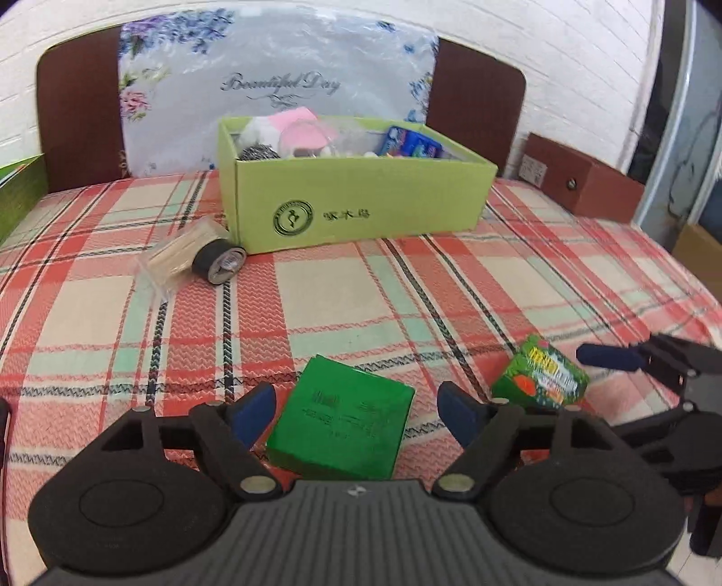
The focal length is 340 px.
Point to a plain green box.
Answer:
(342, 429)

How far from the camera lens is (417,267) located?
0.299 metres

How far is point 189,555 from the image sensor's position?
1.46 inches

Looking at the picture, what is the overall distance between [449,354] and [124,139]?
510 millimetres

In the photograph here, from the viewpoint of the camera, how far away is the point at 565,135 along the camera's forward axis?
597 mm

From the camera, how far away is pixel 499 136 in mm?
542

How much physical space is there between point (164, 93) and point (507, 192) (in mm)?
561

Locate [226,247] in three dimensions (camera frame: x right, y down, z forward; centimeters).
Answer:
(-9.9, -4.5, 24.1)

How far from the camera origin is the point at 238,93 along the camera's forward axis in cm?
38.3

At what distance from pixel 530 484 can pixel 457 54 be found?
23.56 inches

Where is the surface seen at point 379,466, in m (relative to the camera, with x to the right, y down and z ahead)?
(0.009, 0.062, 0.118)

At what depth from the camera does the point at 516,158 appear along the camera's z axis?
1.974 ft

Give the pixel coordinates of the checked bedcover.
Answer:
(343, 298)

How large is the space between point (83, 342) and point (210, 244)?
0.124 metres

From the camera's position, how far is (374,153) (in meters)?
0.412

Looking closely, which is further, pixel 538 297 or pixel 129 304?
pixel 538 297

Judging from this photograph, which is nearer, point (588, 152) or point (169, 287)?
point (169, 287)

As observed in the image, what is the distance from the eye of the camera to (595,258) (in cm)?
40.5

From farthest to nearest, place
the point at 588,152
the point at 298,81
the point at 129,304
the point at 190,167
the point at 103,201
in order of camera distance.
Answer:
the point at 588,152 → the point at 190,167 → the point at 298,81 → the point at 103,201 → the point at 129,304
